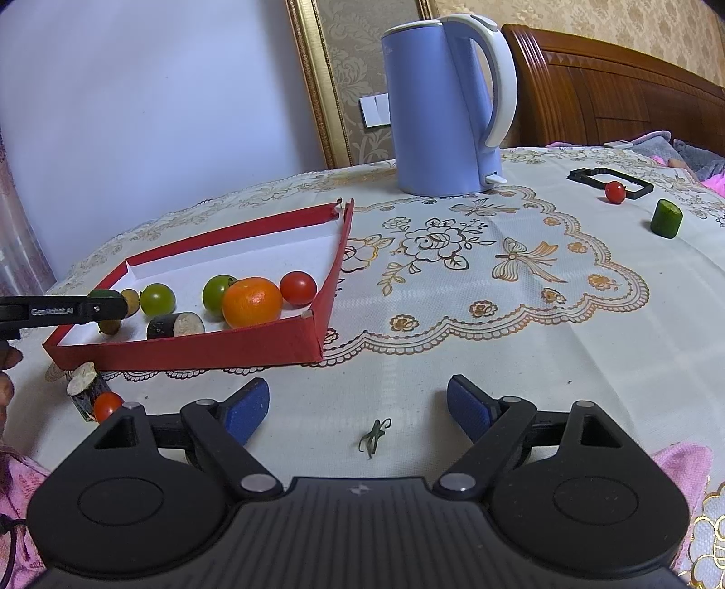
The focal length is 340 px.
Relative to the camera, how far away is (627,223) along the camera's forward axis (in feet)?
0.853

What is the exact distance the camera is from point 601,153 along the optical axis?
19.71 inches

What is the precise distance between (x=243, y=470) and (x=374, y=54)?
3.193 ft

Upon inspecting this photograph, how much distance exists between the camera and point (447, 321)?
0.206 meters

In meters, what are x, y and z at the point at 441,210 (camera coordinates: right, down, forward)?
(0.089, -0.101, 0.355)

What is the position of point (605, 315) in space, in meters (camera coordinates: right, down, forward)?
(0.155, 0.008, 0.173)

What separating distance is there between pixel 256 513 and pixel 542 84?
112.9 cm

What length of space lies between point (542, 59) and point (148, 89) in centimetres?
121.6

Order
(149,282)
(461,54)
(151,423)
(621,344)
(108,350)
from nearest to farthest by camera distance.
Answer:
1. (151,423)
2. (621,344)
3. (108,350)
4. (461,54)
5. (149,282)

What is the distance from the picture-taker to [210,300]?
0.247 metres

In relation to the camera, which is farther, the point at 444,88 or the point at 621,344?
the point at 444,88

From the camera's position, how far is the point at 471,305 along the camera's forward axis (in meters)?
0.213

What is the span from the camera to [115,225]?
93.9cm

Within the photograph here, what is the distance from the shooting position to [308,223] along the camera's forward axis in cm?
34.0

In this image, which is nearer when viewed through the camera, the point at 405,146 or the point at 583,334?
the point at 583,334

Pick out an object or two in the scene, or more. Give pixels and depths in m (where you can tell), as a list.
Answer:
- carved wooden headboard (625,86)
- embroidered cream tablecloth (476,253): 0.265 m

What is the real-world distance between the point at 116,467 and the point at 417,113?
418mm

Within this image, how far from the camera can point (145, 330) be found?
0.893ft
